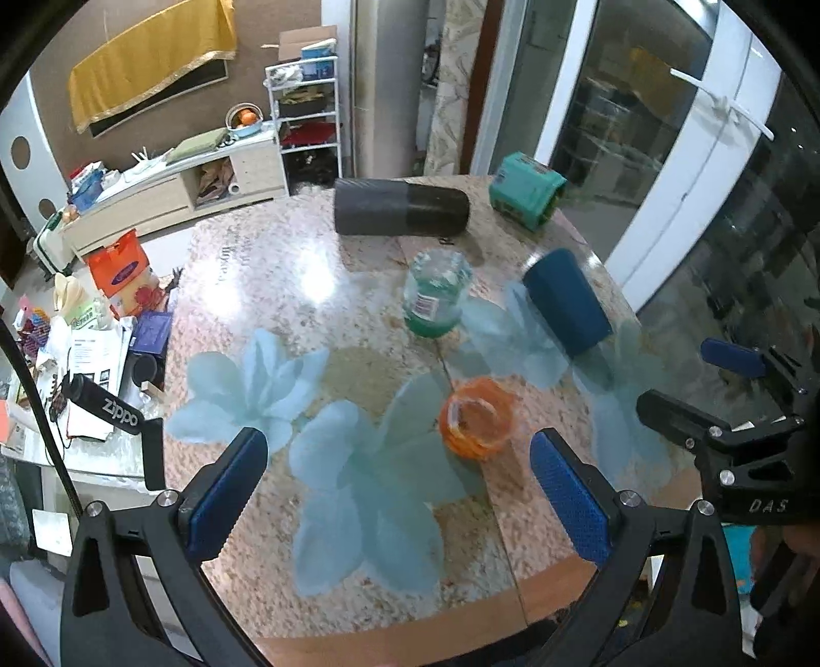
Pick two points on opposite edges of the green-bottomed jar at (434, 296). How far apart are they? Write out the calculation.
Actual size ≈ 9.3 cm
Edge pixels: (426, 337), (445, 250)
Size in pixels = sqrt((445 - 426)^2 + (337 - 250)^2) = 89 px
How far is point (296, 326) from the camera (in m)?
0.35
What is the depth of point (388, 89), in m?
1.14
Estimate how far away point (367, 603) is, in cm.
20.8
